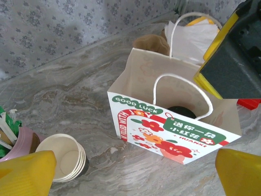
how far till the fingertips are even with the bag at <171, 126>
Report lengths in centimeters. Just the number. 16.4
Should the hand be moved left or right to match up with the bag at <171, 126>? right
